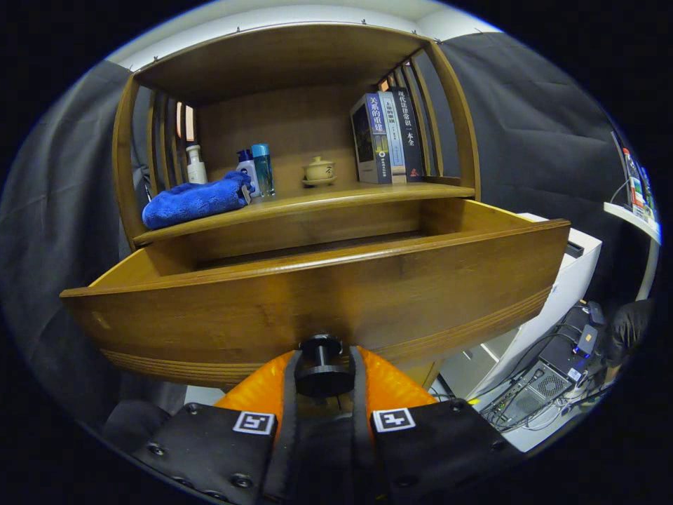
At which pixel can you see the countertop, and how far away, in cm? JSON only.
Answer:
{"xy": [362, 195], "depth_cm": 30.2}

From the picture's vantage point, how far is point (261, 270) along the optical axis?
12.7 cm

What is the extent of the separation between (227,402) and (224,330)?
71 mm

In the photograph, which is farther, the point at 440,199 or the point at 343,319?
the point at 440,199

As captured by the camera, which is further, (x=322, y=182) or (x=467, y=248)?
(x=322, y=182)

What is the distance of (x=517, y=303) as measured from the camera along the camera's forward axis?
0.557 ft

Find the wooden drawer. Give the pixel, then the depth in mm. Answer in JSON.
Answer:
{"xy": [320, 294], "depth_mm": 134}

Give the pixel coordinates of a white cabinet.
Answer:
(562, 294)

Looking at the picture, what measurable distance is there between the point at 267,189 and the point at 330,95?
1.261 feet

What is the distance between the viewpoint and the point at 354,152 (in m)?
0.59

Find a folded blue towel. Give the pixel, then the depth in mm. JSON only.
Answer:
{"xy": [195, 200], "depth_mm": 292}

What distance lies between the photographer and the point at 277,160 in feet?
1.89

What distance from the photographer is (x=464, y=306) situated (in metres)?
0.16

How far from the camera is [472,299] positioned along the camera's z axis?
0.510 feet

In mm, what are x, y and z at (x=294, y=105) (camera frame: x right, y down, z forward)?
(-114, -482, 517)

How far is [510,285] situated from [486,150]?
3.663ft

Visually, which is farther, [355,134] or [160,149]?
[355,134]

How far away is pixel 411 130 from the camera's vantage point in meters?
0.41

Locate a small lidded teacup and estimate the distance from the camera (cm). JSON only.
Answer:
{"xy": [319, 170], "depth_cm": 51.2}

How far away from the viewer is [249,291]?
128mm

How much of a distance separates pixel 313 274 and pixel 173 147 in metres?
0.53

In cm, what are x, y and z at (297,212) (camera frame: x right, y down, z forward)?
(-5.0, -6.1, 29.3)

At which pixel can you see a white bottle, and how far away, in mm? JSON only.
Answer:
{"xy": [195, 165], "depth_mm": 442}
